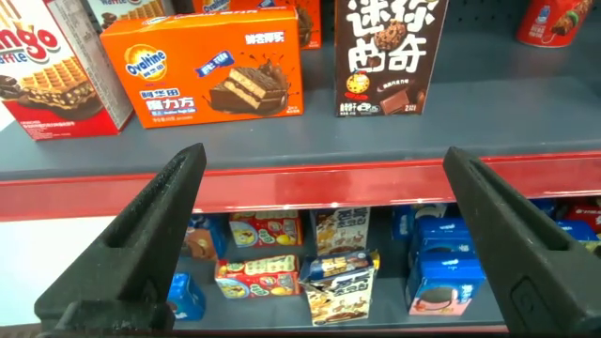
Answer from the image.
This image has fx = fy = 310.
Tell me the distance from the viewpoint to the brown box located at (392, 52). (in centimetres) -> Close to 27.6 cm.
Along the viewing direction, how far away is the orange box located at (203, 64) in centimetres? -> Its depth is about 28.7 cm.
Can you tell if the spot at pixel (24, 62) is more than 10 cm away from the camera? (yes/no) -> Yes.
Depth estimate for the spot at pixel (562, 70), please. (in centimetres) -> It's 37.1 cm away.
